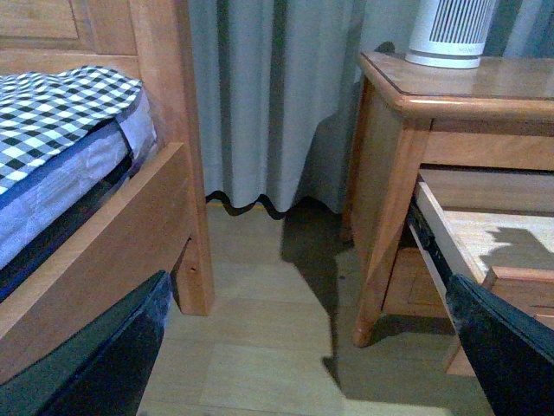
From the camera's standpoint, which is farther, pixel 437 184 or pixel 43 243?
pixel 437 184

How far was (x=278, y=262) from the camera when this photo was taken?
0.879 meters

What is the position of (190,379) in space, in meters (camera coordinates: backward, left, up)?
(-0.603, 0.152, -0.291)

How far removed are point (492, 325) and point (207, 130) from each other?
89.7 centimetres

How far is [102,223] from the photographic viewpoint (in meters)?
0.323

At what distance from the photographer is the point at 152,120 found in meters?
0.489

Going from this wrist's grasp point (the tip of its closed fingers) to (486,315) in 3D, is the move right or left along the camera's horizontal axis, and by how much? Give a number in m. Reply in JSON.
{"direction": "right", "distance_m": 0.042}

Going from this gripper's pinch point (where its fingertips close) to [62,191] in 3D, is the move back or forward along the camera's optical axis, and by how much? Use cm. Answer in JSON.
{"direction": "forward", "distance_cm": 19.2}

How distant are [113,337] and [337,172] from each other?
3.035 ft

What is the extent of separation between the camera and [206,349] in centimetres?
65.4

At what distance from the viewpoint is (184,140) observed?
509 millimetres

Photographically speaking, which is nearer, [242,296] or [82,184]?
[82,184]

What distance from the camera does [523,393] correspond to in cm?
7.5

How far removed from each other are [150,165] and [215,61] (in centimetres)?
49.2

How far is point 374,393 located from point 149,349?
1.973 feet

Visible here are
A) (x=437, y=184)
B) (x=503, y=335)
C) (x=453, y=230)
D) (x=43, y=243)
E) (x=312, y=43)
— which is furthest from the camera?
(x=312, y=43)

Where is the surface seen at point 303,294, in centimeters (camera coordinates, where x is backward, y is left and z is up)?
(-78.1, -6.0, -18.3)

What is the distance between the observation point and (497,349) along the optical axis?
8.1cm

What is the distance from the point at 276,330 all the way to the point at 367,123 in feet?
1.476

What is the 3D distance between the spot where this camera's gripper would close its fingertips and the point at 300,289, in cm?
71.4

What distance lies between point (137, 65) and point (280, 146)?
0.513 metres

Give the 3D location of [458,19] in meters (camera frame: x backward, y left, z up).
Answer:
(-0.544, -0.289, 0.307)

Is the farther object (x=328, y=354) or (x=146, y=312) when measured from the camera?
(x=328, y=354)

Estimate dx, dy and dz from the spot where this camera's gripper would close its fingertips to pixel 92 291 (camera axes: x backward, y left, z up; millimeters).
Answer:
(-196, 169, -47)

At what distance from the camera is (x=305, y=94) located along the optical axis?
0.858 m

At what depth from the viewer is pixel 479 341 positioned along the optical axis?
87 millimetres

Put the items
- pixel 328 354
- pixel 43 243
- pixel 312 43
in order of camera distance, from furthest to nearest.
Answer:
pixel 312 43 > pixel 328 354 > pixel 43 243
